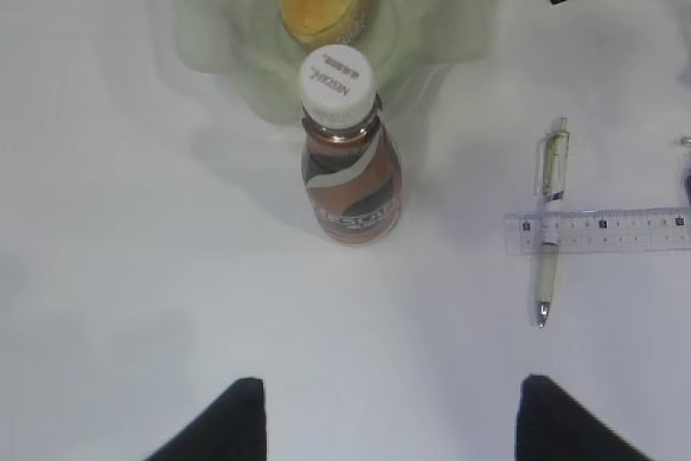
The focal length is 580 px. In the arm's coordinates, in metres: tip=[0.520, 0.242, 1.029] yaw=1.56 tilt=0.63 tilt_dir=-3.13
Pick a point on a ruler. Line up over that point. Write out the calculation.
Ruler: pixel (659, 228)
Spot straight below the gripper: (388, 421)
Error right in the image ≈ 0.180 m
Error up in the image ≈ 0.128 m
Image right, in the arm's axes = (cos(yaw), sin(yaw)) = (cos(1.56), sin(1.56)) = (0.011, 1.000)
Image up, in the arm's axes = (-sin(yaw), cos(yaw)) = (-1.000, 0.011)
Move = error right · image right + error up · image up = 0.180 · (0.011, 1.000) + 0.128 · (-1.000, 0.011) = (-0.126, 0.181) m
Target = tip + move = (0.520, 0.242) + (-0.126, 0.181) = (0.394, 0.423) m
Length of the move = √((-0.126)² + 0.181²) = 0.221 m
Lined up before moving (within 0.02 m)? 0.221 ≥ 0.02, so no
